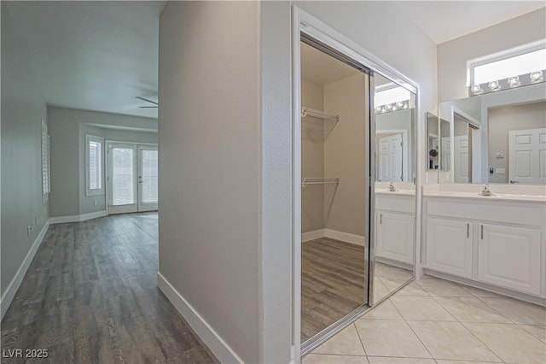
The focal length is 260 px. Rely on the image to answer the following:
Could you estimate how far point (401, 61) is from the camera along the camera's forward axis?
2.42 m

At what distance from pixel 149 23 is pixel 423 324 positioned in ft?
11.7

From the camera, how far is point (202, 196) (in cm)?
170

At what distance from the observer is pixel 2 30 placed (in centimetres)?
218

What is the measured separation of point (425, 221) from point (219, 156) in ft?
7.67

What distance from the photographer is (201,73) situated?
171cm

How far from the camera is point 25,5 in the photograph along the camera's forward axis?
2.27 m

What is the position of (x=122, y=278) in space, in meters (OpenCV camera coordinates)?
(-1.58, 1.00, 2.72)

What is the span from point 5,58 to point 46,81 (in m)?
2.27

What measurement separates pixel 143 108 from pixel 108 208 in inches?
118

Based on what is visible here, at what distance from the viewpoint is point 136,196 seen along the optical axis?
7.43 meters

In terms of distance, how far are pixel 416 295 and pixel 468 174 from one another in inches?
59.2

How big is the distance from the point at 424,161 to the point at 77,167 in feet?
22.8

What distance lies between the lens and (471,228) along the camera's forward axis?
2.43 meters

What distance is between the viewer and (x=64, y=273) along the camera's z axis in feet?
9.44

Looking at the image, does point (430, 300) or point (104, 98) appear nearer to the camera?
point (430, 300)

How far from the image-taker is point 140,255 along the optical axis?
11.6ft

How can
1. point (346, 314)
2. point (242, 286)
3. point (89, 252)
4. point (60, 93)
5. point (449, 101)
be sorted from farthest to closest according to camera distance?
point (60, 93)
point (89, 252)
point (449, 101)
point (346, 314)
point (242, 286)

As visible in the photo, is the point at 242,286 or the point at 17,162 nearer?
the point at 242,286

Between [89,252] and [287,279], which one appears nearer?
[287,279]

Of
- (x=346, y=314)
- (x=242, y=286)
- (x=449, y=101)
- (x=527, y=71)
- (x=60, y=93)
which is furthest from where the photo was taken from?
(x=60, y=93)

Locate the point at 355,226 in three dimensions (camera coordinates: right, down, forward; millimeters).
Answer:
(1068, 581, 3373)

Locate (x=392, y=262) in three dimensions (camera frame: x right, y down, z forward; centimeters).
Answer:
(122, 83, 266)
